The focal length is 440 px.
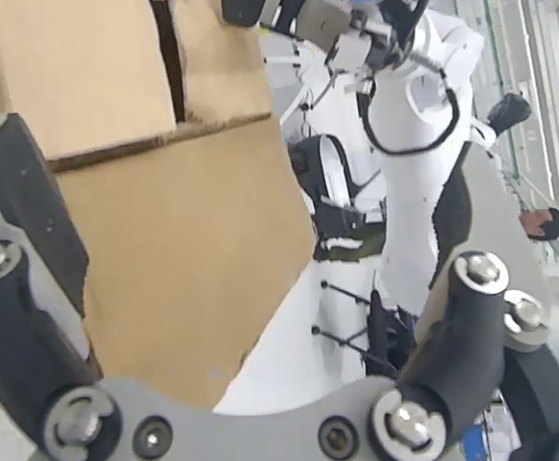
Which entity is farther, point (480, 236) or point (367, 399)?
point (480, 236)

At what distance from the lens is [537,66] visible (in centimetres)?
591.1

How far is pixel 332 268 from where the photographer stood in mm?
3483

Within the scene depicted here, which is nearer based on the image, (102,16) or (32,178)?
(32,178)

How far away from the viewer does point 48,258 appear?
0.290 ft

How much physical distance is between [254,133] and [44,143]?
0.747 ft

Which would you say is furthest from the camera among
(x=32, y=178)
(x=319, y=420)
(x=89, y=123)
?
(x=89, y=123)

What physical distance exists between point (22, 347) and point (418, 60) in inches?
16.04

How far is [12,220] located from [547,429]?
3.95 inches

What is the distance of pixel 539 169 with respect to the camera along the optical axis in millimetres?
6410

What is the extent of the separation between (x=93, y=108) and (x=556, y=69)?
284.71 inches

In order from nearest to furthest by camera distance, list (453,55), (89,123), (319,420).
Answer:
1. (319,420)
2. (89,123)
3. (453,55)

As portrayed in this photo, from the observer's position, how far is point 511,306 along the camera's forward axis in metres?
0.088

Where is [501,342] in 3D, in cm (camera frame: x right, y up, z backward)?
(3.8, -1.9, -8.3)

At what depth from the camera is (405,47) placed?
0.379 metres

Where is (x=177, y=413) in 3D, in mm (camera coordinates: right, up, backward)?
(-15, -26, -68)

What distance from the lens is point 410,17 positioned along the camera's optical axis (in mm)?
360

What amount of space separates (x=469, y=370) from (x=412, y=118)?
0.420 metres

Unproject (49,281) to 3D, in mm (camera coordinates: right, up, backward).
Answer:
(-43, -10, -84)

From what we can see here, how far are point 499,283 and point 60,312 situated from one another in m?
0.082

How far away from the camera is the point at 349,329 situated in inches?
138.94

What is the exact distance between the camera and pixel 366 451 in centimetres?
6.5

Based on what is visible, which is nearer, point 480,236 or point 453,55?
point 480,236
